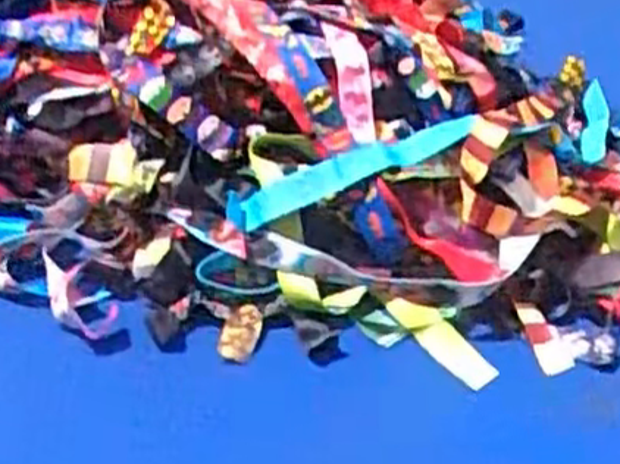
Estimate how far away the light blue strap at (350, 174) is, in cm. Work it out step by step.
Edge pixels: (227, 219), (478, 117)
Actual size ≈ 16.1 cm
Size in the image = √((478 - 227)² + (219 - 117)²) = 271 px
Focal length ≈ 1010 px
Distance from the camera = focal length × actual size / size in the image = 1010 × 16.1 / 271 = 60.0 cm
